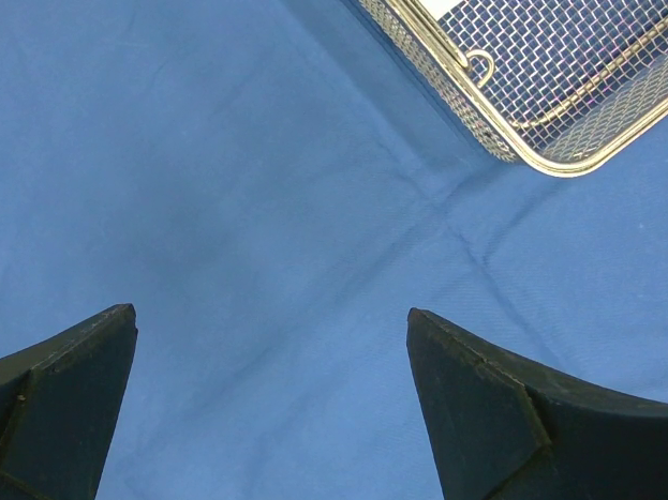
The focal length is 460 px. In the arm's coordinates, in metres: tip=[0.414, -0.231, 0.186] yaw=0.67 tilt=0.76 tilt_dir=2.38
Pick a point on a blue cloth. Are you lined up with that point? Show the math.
Blue cloth: pixel (184, 157)
Where the gripper would land if it went straight down: (304, 257)
Offset right in the image ≈ -0.079 m
Offset up in the image ≈ 0.066 m
Image right, in the arm's axes = (cos(yaw), sin(yaw)) = (cos(0.67), sin(0.67)) = (0.784, 0.621)
Image up, in the arm's axes = (-sin(yaw), cos(yaw)) = (-0.621, 0.784)
Move = offset right × image right + offset up × image up = -0.079 × (0.784, 0.621) + 0.066 × (-0.621, 0.784) = (-0.103, 0.003) m
Goal = tip + move = (0.414, -0.231) + (-0.103, 0.003) = (0.311, -0.228) m
Distance to move = √((-0.103)² + 0.003²) = 0.103 m
Lined up (within 0.02 m)? 0.103 ≥ 0.02, so no
